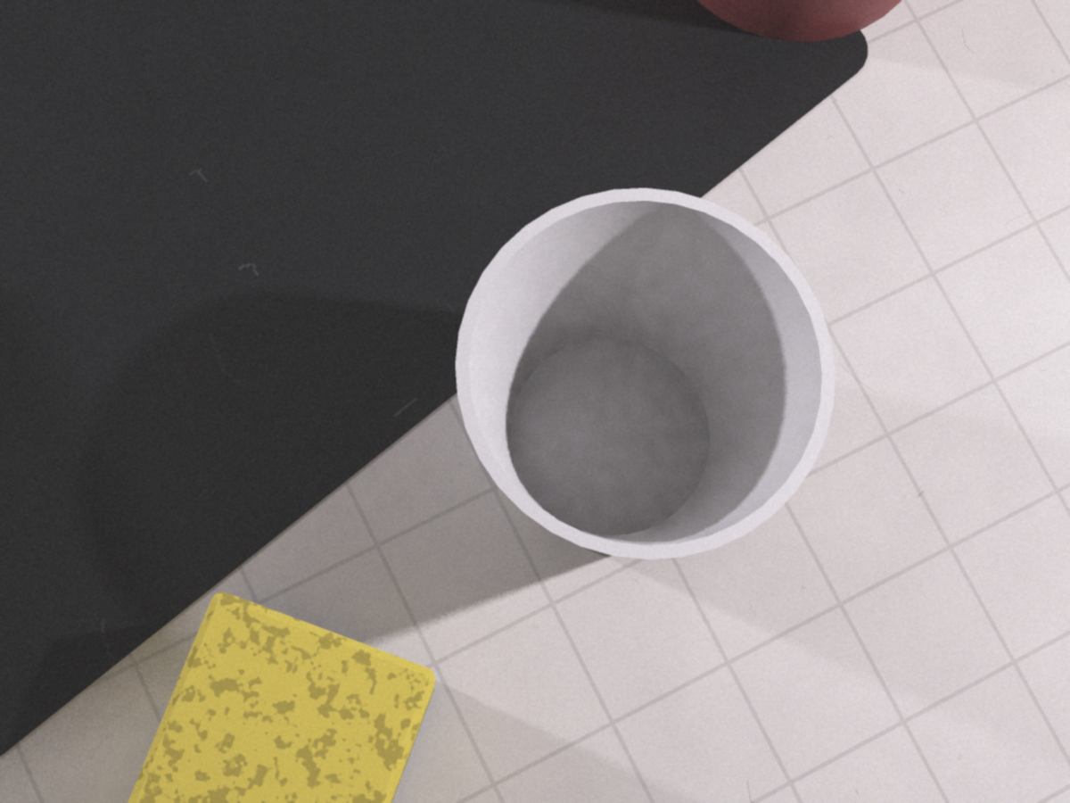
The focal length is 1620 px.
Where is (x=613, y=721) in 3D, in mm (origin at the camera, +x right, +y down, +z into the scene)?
(20, 83, 422)

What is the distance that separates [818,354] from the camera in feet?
1.204

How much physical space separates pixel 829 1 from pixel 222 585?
22.7cm

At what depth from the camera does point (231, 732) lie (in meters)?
0.378

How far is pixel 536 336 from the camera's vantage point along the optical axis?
0.419m

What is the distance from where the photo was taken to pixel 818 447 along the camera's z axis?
362 millimetres

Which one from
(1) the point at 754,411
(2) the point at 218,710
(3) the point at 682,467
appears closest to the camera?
(2) the point at 218,710

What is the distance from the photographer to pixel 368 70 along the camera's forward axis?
0.458 m

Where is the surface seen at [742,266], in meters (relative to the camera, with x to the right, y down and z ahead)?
(0.049, -0.032, 0.383)

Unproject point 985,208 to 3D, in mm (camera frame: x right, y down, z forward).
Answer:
(128, -55, 461)

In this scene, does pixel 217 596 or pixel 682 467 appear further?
pixel 682 467

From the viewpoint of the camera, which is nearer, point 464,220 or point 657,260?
point 657,260

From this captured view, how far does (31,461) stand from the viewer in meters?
0.427

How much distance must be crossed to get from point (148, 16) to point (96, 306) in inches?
3.37

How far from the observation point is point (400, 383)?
0.438 m

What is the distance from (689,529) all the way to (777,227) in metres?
0.110

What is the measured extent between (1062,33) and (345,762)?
292 mm

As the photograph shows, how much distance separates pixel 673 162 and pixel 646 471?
9.0 cm

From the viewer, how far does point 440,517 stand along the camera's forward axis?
431mm

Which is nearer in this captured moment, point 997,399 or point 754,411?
point 754,411

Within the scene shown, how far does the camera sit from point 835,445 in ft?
1.453

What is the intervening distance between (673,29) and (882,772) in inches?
8.43

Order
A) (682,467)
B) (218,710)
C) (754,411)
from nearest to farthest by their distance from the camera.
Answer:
(218,710) < (754,411) < (682,467)
